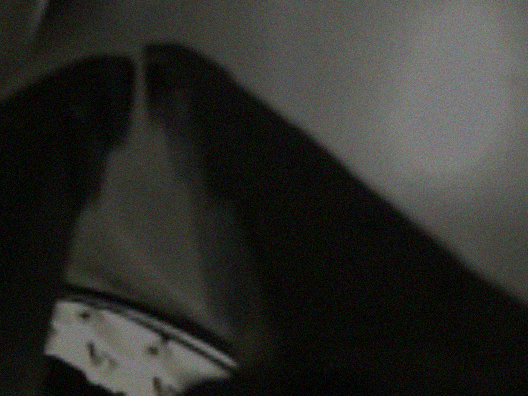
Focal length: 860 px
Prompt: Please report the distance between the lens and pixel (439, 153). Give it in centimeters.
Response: 15.5 cm

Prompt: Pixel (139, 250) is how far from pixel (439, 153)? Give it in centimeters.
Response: 9.9 cm

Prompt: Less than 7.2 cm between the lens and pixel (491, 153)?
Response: No

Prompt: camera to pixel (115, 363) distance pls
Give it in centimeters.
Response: 25.2 cm

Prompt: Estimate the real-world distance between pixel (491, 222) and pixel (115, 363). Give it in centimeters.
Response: 13.6 cm

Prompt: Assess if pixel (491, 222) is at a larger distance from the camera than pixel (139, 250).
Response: No

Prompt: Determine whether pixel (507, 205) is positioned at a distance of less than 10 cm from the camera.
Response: No

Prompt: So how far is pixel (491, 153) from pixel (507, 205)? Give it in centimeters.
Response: 1.1 cm

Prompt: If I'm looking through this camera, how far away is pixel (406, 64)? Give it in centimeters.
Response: 14.7 cm

